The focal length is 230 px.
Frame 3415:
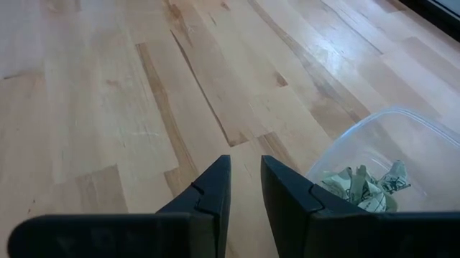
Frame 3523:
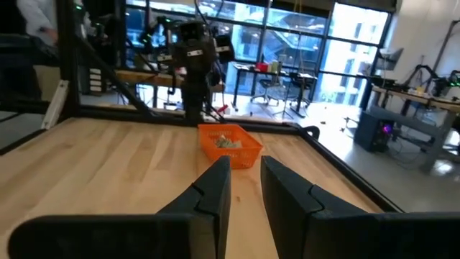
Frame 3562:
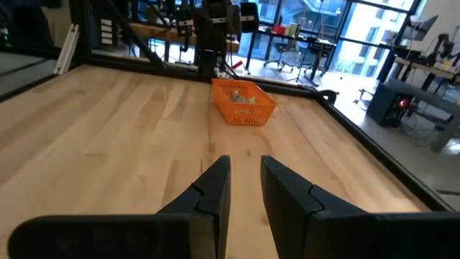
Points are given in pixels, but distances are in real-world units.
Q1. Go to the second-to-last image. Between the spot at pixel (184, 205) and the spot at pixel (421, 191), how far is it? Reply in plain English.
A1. approx 115.7 in

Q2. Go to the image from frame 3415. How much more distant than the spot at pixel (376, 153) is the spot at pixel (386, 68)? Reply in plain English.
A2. Close to 2.6 in.

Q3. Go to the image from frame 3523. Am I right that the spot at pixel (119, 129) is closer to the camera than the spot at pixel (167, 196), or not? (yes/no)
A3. No

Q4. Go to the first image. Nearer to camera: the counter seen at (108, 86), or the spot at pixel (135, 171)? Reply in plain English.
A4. The spot at pixel (135, 171) is in front.

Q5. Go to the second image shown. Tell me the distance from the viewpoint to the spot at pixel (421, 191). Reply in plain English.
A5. Estimated at 88.5 in.

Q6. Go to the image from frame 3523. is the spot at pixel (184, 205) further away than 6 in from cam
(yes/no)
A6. No

